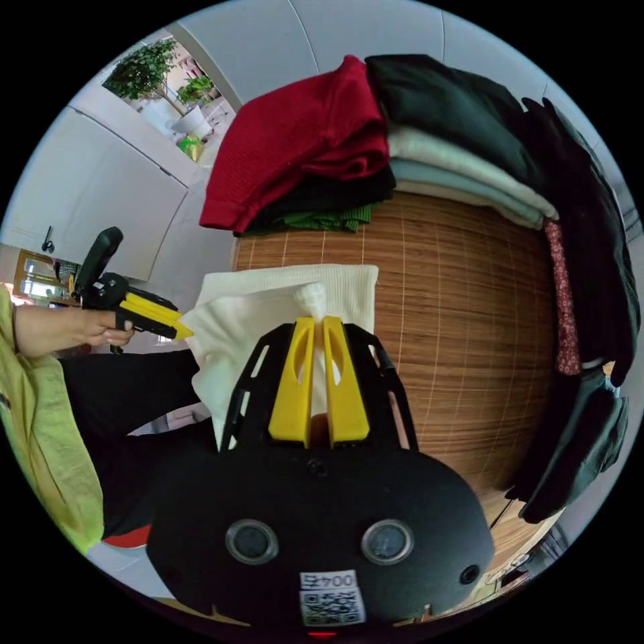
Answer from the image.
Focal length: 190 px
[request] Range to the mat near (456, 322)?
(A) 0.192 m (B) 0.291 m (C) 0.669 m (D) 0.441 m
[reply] (B) 0.291 m
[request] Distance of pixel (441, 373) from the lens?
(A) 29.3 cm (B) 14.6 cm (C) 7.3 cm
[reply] (A) 29.3 cm
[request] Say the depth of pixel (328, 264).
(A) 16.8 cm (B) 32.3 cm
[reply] (B) 32.3 cm
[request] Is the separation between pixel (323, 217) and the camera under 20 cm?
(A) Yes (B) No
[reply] (B) No
